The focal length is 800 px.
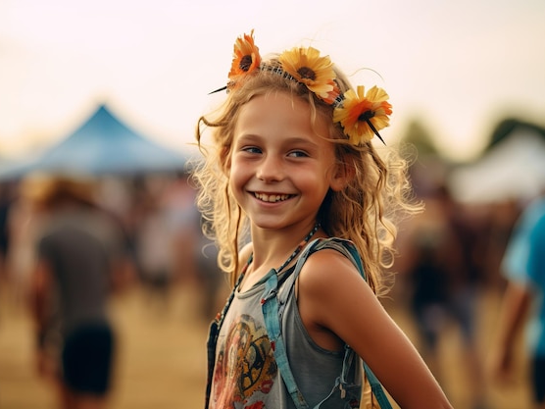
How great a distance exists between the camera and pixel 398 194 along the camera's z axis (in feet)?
7.36

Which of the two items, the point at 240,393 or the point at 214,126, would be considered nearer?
the point at 240,393

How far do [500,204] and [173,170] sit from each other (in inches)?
298

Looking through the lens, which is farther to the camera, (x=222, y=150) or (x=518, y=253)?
(x=518, y=253)

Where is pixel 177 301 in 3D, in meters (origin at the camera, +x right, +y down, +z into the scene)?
(-2.00, 2.05, 16.89)

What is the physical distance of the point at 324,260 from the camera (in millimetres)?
1795

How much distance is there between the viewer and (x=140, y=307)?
1620 centimetres

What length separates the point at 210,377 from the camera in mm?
2154

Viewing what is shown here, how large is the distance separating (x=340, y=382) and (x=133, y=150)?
1289 cm

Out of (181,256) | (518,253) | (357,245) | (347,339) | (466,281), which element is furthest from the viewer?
(181,256)

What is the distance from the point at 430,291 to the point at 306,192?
5.72 metres

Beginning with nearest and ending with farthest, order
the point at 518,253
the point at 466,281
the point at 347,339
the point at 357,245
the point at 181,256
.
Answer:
the point at 347,339, the point at 357,245, the point at 518,253, the point at 466,281, the point at 181,256

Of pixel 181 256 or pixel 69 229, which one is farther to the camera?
pixel 181 256

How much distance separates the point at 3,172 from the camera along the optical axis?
51.2ft

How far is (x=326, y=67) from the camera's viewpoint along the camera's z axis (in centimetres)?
203

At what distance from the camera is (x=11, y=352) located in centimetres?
1105

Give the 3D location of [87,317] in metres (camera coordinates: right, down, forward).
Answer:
(-1.26, 0.77, 5.47)

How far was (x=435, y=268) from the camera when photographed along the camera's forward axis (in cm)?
743

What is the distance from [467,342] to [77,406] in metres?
3.75

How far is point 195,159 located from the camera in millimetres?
2648

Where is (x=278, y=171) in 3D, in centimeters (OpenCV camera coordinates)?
(2, -8, 194)

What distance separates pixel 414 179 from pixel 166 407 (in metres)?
12.5

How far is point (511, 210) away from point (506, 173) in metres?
4.31
